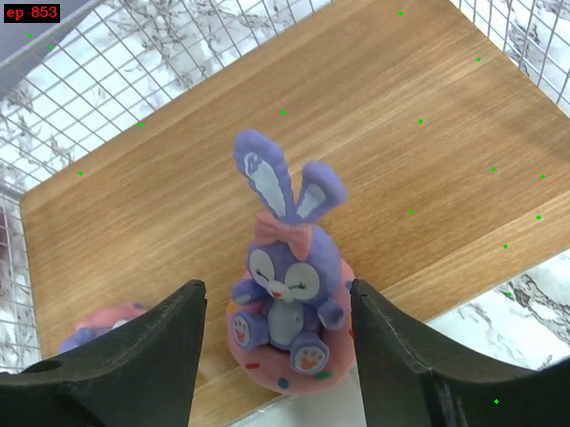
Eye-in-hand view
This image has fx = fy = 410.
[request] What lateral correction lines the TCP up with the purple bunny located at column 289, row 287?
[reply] right 0.5cm
